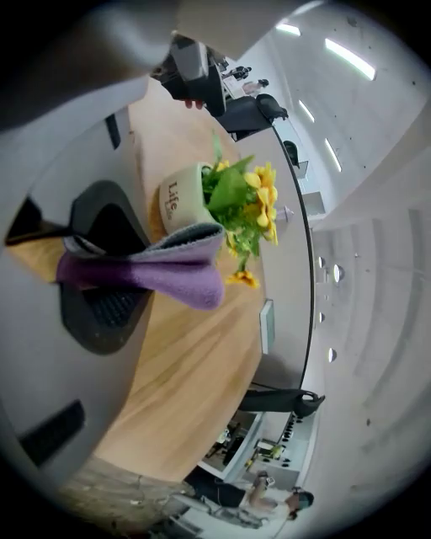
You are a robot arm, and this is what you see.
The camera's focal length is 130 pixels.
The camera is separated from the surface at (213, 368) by 246 mm.
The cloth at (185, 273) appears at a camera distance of 90 mm.
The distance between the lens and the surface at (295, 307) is 606 mm.
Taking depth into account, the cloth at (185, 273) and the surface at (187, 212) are 100 mm apart.
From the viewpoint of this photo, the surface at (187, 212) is 153 mm away.
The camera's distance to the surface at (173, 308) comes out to 184 mm.
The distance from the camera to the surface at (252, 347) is 456 mm.
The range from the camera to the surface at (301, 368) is 618 mm.
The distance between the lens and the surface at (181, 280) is 89 mm.
